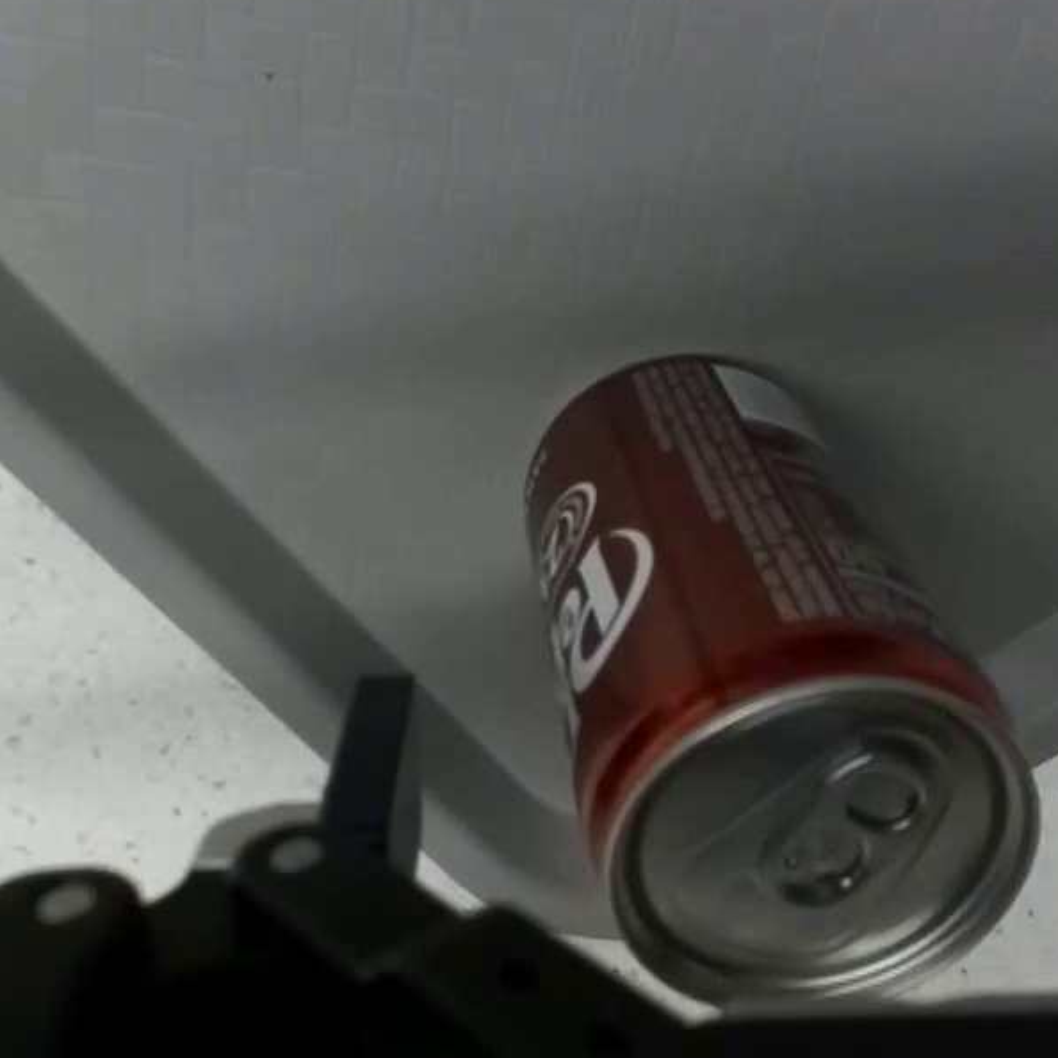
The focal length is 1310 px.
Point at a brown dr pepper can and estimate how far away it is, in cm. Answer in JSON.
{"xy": [807, 807], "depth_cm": 16.6}
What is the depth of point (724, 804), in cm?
16.4
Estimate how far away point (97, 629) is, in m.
0.253
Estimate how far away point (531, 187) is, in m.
0.219
